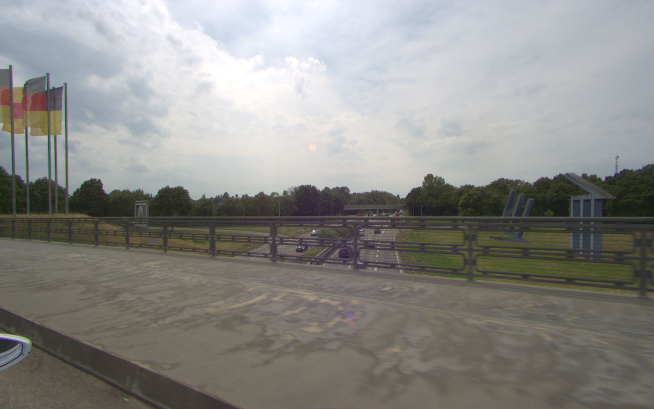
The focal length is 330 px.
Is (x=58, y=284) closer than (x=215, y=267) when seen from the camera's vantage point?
Yes

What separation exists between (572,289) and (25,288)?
142ft

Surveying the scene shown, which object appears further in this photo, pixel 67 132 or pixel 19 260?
pixel 67 132

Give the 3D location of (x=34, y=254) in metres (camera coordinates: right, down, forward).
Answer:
(-9.12, 1.30, 10.43)

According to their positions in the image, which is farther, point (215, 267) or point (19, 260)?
point (19, 260)

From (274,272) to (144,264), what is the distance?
3.58m

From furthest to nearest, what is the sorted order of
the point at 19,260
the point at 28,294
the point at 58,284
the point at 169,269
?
the point at 19,260 → the point at 169,269 → the point at 58,284 → the point at 28,294

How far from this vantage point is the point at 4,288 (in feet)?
19.6

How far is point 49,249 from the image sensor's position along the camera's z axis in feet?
38.1

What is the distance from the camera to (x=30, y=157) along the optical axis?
5019 centimetres

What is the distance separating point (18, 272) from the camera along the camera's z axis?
7.42m

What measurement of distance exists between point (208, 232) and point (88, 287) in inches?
137

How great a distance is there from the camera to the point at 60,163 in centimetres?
5084

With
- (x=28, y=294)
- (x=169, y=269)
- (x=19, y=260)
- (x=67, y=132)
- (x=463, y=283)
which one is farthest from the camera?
(x=67, y=132)

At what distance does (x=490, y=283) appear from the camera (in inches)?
1491

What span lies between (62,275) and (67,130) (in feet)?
180

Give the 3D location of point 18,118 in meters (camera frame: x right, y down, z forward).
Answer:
(-45.18, -12.96, 48.86)

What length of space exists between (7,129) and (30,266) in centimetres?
5689

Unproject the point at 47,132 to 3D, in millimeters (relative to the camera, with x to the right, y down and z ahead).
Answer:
(-39697, -10695, 47465)

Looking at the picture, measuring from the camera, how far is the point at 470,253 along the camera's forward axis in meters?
5.61

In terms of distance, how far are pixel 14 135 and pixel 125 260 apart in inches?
1978

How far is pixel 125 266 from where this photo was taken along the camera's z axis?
801 centimetres

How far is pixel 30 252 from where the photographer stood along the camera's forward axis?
10.9 m
